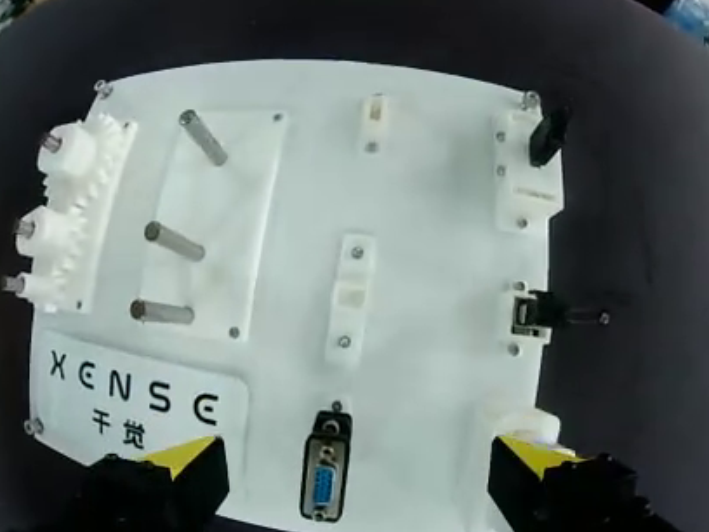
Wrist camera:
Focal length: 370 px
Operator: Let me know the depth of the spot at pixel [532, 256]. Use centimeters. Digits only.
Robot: 16.6
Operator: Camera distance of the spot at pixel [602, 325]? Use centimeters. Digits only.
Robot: 16.8
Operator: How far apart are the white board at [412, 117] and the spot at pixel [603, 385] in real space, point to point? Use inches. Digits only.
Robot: 7.1
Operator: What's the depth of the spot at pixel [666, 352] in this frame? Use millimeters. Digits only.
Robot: 163
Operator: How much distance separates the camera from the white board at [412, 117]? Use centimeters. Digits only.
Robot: 18.3
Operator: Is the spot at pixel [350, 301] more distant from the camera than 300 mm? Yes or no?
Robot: No.
